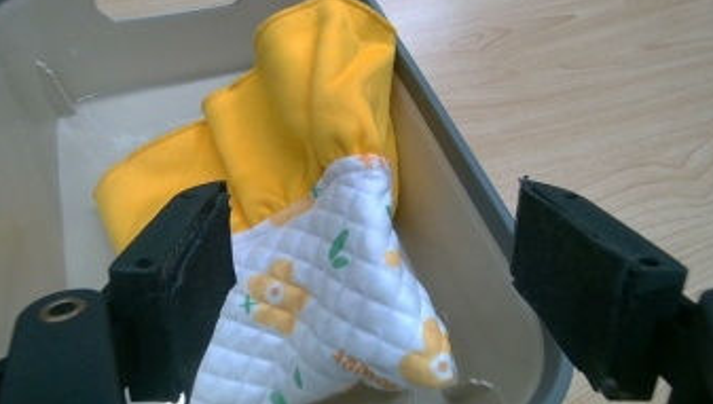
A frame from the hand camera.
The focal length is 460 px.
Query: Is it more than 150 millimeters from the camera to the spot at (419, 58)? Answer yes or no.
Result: Yes
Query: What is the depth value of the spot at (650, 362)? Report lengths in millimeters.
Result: Around 75 millimeters.
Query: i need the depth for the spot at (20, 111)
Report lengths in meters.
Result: I'd say 0.226 meters.
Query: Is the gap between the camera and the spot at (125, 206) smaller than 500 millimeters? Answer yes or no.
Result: Yes
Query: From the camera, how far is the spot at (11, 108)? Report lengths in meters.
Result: Roughly 0.214 meters.
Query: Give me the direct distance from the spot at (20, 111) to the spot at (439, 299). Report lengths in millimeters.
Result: They're about 235 millimeters apart.
